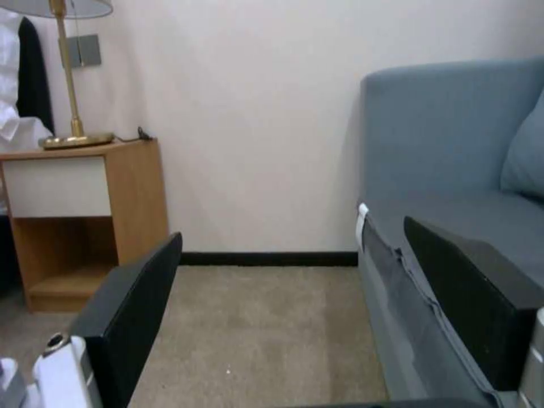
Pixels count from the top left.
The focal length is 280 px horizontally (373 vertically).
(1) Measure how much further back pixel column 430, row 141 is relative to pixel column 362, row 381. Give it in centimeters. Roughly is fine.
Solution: 18 cm
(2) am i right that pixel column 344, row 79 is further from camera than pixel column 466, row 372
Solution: yes
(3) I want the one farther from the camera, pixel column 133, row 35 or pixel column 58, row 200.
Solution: pixel column 133, row 35
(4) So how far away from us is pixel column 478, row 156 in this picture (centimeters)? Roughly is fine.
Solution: 84 cm
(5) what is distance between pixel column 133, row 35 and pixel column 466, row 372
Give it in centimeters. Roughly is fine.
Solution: 127 cm
